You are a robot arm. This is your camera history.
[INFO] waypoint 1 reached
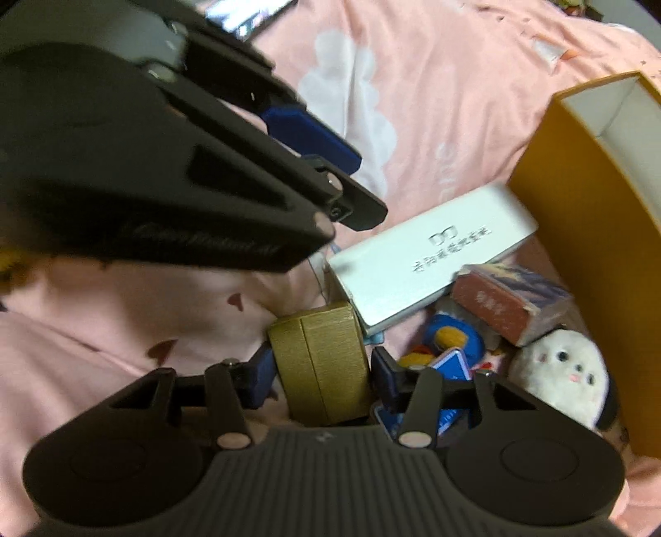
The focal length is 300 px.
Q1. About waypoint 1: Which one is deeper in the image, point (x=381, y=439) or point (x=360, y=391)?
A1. point (x=360, y=391)

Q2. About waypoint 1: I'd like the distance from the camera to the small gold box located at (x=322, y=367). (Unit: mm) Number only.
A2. 130

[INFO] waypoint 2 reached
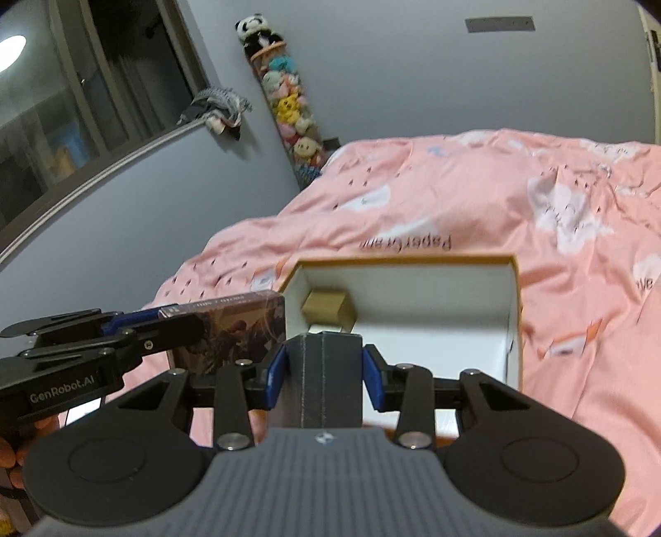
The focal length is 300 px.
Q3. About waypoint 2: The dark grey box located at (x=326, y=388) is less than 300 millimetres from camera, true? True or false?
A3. true

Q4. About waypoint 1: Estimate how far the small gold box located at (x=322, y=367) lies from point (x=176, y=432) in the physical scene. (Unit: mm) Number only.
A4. 81

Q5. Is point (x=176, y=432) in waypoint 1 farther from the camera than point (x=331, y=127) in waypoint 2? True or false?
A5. false

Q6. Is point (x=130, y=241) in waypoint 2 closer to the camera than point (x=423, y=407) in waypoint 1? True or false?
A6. false

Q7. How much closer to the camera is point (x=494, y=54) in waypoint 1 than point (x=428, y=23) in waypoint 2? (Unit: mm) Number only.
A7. 1003

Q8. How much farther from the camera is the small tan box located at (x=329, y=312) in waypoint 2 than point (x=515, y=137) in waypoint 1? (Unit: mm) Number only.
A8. 187

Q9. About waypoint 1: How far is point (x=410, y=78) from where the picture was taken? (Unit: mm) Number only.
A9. 254

